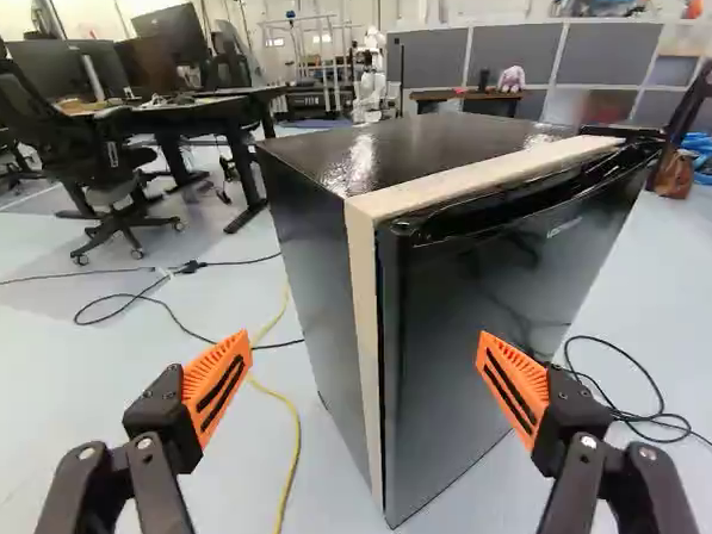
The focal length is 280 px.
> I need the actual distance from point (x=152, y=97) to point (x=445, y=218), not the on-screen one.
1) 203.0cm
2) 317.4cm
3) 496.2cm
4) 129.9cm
1
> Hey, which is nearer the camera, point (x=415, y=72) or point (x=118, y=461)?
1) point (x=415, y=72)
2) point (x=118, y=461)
2
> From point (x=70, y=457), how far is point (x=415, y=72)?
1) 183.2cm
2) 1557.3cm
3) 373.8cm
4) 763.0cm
3
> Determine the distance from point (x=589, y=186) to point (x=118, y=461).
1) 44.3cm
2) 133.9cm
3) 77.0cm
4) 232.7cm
1
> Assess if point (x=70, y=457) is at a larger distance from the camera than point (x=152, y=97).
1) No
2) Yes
1
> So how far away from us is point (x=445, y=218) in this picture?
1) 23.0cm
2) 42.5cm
1
